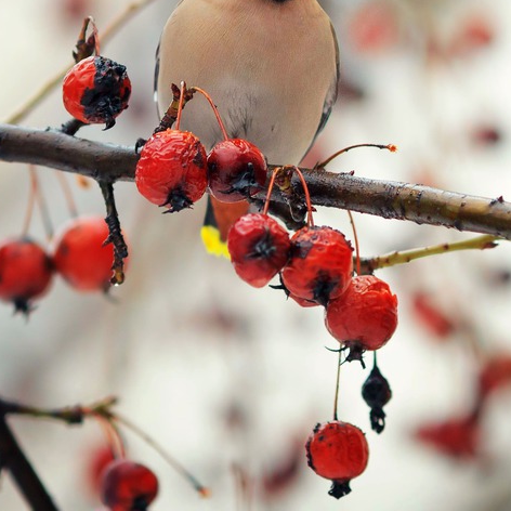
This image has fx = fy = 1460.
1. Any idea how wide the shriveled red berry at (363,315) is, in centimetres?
It measures about 2.8 centimetres.
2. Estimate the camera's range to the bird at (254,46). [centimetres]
About 60.6 centimetres.
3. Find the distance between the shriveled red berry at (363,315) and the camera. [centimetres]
I'd say 48.0 centimetres.
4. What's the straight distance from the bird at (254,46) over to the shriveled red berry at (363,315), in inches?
That's roughly 6.3 inches.
